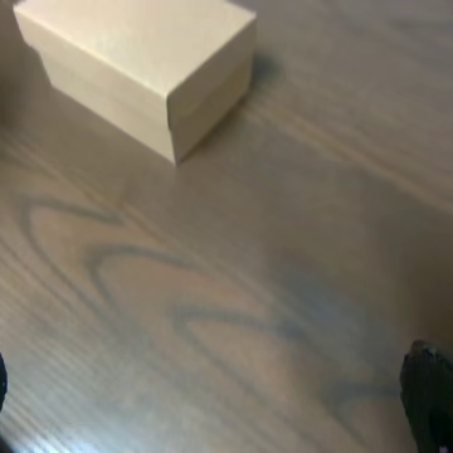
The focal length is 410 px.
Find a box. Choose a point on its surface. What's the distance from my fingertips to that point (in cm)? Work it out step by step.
Where the fingertips would meet: pixel (199, 374), depth ≈ 9.5 cm
Box: pixel (146, 58), depth ≈ 35.2 cm
Ahead = object depth − fingertip depth = 35.2 − 9.5 = 25.7 cm
Right of the fingertips ≈ -4.6 cm
Down from the fingertips ≈ -17.8 cm
Total distance = √(ahead² + right² + down²) = √(25.7² + (-4.6)² + (-17.8)²) = 31.6 cm
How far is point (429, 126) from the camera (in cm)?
44.2
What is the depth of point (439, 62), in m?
0.49
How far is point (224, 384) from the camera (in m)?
0.33
